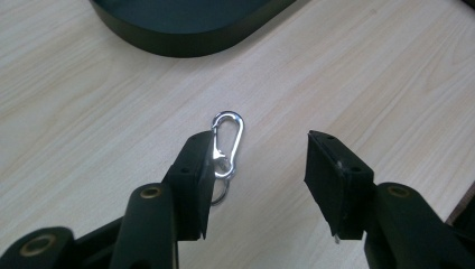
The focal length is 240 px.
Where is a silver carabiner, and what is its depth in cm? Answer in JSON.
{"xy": [226, 164], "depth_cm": 16.8}
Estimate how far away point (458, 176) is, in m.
0.186
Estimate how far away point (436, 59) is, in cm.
21.0
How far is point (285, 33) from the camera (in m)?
0.198
